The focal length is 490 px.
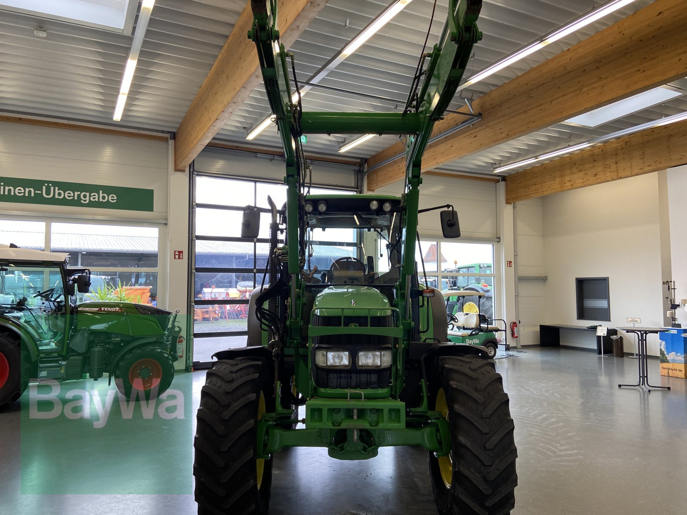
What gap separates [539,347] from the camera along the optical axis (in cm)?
1501

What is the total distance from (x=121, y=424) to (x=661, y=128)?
11577mm

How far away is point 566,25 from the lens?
629cm

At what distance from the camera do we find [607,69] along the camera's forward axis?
7.04 m

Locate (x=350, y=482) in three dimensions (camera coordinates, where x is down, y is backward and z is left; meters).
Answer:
(1.88, -4.10, -0.06)

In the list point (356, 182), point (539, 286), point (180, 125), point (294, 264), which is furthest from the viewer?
point (539, 286)

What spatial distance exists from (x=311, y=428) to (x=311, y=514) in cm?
78

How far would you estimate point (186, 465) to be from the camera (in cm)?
452

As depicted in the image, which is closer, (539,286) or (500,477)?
(500,477)

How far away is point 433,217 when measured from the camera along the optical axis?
14.1 metres

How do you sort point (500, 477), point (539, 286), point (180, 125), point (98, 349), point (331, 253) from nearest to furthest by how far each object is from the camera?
point (500, 477) < point (331, 253) < point (98, 349) < point (180, 125) < point (539, 286)

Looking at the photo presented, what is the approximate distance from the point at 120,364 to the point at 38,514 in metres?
3.81

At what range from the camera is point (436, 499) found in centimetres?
363

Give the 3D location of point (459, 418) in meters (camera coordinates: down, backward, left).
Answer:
(0.97, -2.96, -0.70)

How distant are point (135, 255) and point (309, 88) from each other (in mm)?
5009

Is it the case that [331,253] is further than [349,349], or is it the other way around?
[331,253]

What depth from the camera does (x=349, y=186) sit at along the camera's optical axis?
42.1 feet

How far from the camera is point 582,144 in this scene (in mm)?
10883

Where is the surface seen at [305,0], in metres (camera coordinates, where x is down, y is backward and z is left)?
(-2.55, -4.88, 0.37)

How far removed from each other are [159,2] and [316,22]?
1.99 metres

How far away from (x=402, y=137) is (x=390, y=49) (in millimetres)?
4128

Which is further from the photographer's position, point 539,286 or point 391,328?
point 539,286

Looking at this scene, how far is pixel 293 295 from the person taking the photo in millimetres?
3691
